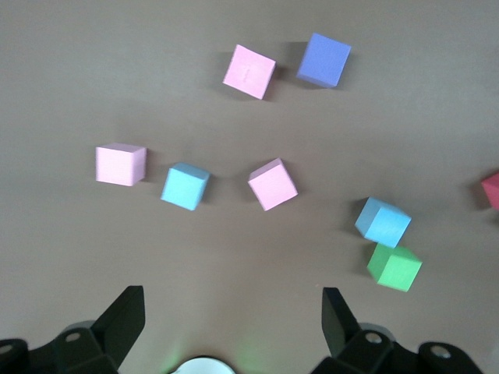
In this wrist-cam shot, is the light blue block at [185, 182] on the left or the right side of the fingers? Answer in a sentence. From the hand's current position, the light blue block at [185, 182] is to the left.
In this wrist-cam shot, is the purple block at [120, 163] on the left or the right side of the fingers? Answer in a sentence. From the hand's current position, the purple block at [120, 163] is to the left.
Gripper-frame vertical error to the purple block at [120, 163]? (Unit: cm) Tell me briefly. Go 7.7 centimetres up.
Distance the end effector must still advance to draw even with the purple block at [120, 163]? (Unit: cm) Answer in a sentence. Along the tool axis, the purple block at [120, 163] sits beyond the tool tip by 35.6 centimetres.
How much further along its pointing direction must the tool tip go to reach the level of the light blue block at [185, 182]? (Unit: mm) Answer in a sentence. Depth-wise, along the approach, the light blue block at [185, 182] lies in front of the fingers by 357 millimetres.
